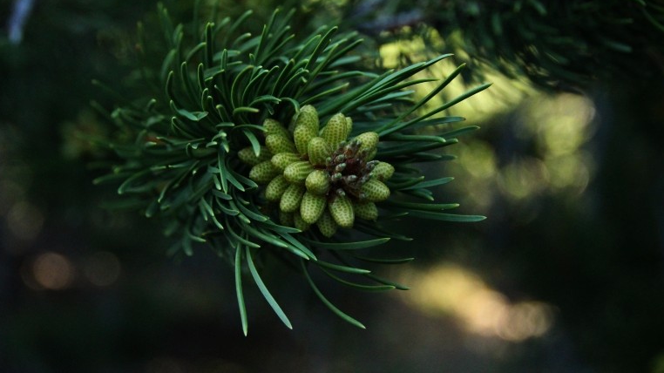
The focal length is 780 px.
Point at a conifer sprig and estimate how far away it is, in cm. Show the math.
Position in the image: (236, 145)
Endpoints: (118, 130), (479, 219)
Size in pixels = sqrt((479 - 118)^2 + (219 - 130)^2) = 372 px
Real size: about 9.5 cm
Depth = focal length * real size / size in pixels = 780 * 9.5 / 372 = 19.9 cm
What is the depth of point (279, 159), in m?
0.187
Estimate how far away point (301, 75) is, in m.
0.189
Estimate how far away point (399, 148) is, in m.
0.198
